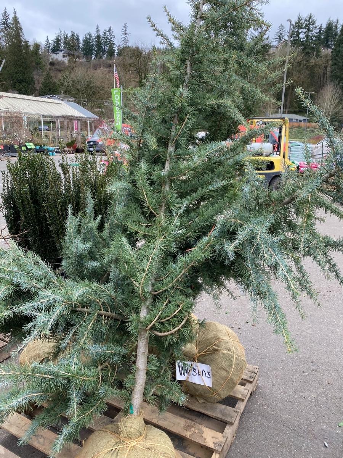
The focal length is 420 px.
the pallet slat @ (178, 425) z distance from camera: 2.96 m
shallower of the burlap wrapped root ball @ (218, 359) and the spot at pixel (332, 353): the burlap wrapped root ball @ (218, 359)
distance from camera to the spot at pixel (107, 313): 2.56 m
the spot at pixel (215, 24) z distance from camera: 2.61 m
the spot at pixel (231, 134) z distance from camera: 2.81 m
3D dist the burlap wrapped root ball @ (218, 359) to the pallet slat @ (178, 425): 0.54 m
